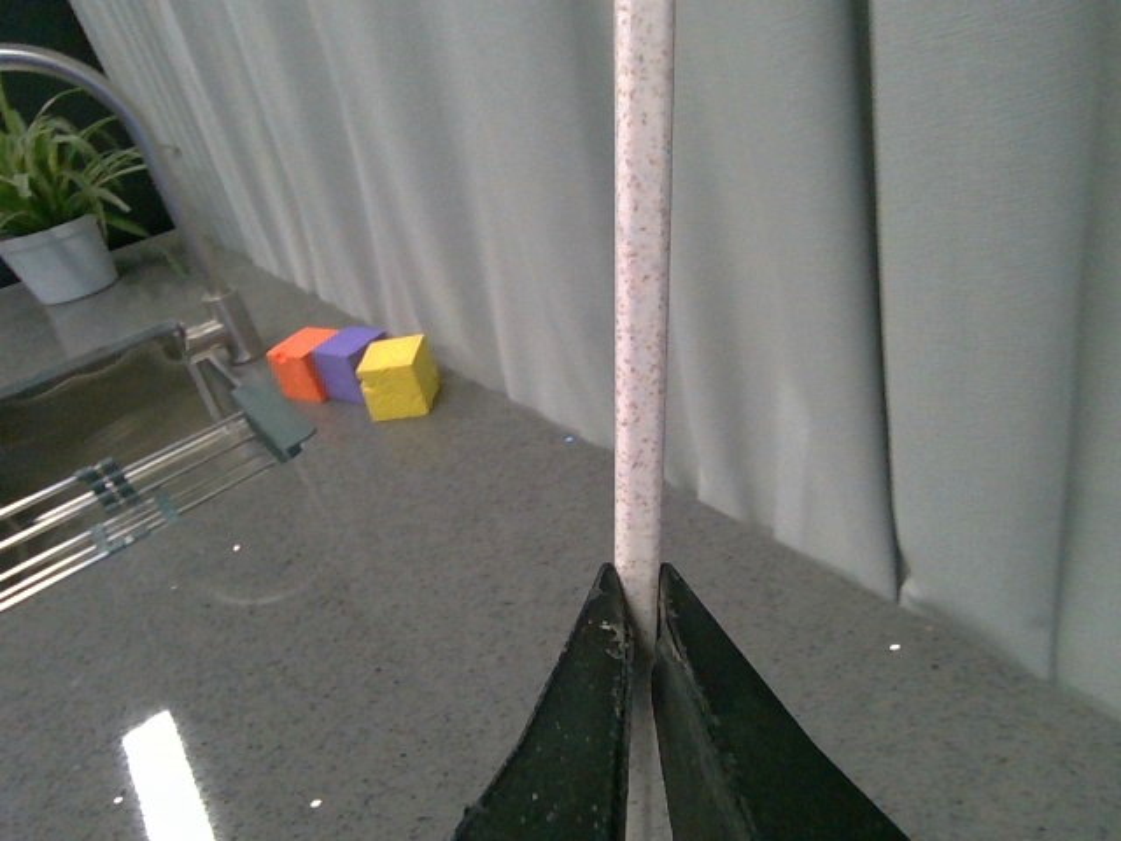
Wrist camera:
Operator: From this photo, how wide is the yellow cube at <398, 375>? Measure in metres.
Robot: 0.078
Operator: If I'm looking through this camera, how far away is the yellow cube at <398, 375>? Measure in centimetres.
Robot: 67.8
